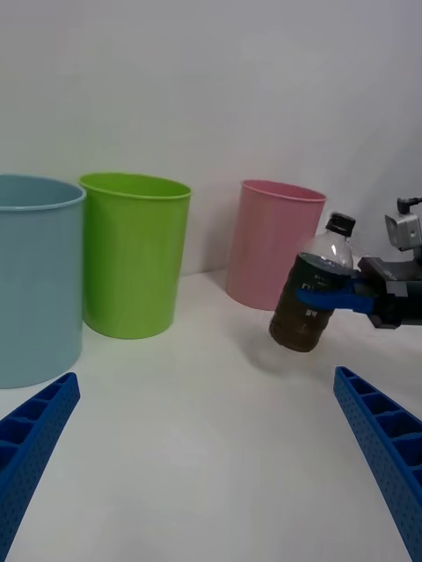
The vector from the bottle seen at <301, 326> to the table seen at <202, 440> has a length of eighteen centimetres.
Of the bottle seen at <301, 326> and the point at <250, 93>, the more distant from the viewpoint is the point at <250, 93>.
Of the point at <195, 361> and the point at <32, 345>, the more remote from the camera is the point at <195, 361>.
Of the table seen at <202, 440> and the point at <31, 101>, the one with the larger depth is the point at <31, 101>.
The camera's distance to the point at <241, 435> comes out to thirty-seven centimetres.
